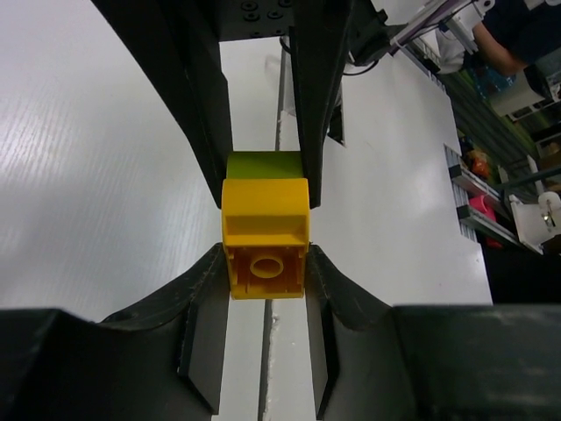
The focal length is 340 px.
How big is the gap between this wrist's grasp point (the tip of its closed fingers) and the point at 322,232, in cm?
31.2

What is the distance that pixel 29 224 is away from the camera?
0.25 m

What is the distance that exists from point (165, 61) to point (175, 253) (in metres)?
0.24

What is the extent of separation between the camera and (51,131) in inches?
11.15

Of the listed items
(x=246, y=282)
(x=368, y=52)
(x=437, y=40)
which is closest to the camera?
(x=246, y=282)

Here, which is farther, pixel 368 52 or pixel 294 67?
pixel 368 52

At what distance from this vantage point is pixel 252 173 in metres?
0.14

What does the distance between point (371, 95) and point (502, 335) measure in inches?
27.78

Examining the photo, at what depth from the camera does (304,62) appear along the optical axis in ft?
0.36

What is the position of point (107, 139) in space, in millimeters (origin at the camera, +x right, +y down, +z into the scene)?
(-161, -66, 312)

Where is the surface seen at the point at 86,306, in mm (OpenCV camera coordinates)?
(-152, 74, 262)

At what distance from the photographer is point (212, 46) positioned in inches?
5.60

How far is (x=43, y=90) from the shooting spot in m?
0.29

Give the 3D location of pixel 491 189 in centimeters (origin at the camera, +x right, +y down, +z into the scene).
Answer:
(56.9, -5.7, 93.4)

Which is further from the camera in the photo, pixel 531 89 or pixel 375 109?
pixel 531 89

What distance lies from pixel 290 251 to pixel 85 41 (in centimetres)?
32.6

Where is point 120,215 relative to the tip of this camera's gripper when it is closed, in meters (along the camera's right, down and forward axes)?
(-0.136, -0.015, 0.150)

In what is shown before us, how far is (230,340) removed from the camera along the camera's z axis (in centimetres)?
33.0

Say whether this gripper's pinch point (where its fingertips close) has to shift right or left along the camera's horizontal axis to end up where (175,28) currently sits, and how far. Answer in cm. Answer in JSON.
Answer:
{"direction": "left", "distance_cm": 2.6}

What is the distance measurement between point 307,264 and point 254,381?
0.26 meters

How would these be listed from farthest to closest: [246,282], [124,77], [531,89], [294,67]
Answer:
[531,89], [124,77], [246,282], [294,67]

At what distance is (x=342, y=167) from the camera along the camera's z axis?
53.4cm

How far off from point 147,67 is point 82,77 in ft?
0.85

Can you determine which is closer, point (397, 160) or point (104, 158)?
point (104, 158)

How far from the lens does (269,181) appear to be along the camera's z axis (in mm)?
128

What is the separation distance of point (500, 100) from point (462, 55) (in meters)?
3.33

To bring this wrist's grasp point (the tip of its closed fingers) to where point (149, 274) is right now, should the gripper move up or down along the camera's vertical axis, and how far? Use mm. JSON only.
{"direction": "down", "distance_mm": 37}
